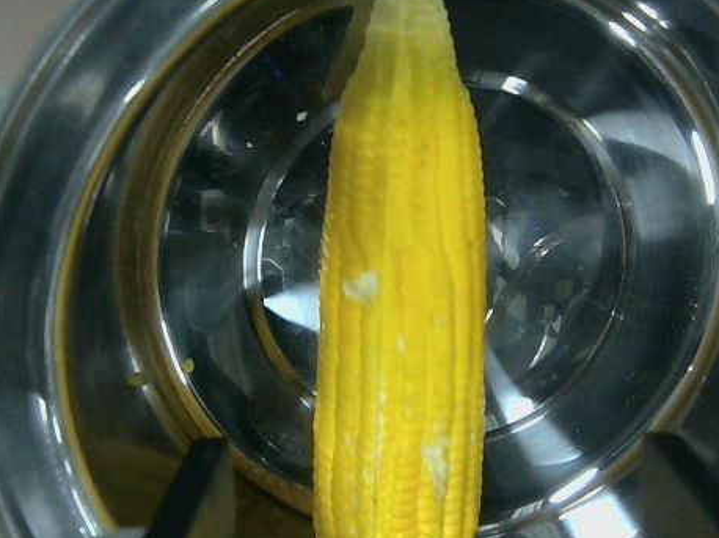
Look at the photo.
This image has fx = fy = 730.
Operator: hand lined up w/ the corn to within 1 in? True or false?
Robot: False.
